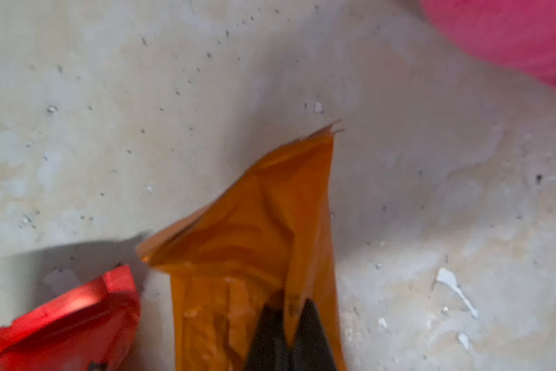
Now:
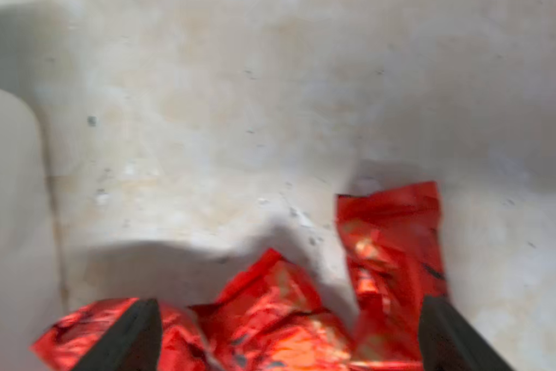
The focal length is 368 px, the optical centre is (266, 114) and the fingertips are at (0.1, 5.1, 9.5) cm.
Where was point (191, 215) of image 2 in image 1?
out of view
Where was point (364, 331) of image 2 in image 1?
out of view
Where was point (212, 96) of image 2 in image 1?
out of view
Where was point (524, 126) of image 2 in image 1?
[251, 150]
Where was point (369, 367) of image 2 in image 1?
out of view
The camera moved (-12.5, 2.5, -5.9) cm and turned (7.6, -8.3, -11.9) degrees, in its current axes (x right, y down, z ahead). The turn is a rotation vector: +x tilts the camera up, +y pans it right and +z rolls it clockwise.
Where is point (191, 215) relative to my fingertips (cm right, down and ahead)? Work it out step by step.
In image 1: out of view, so can't triangulate
Depth by eye: about 21.2 cm
Right of the camera: about -4.3 cm
Down from the camera: about 5.4 cm
Offset = (right, down, depth) - fingertips = (-4.3, 5.4, 21.2) - (0.1, 5.1, 9.5) = (-4.4, 0.3, 11.7) cm
Between the fingers? no
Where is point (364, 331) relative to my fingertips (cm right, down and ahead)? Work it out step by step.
In image 1: out of view, so can't triangulate
Depth by eye: about 16.3 cm
Right of the camera: about 4.3 cm
Down from the camera: about 9.0 cm
Offset = (right, down, depth) - fingertips = (4.3, 9.0, 16.3) - (0.1, 5.1, 9.5) = (4.2, 3.9, 6.8) cm
Between the fingers? no
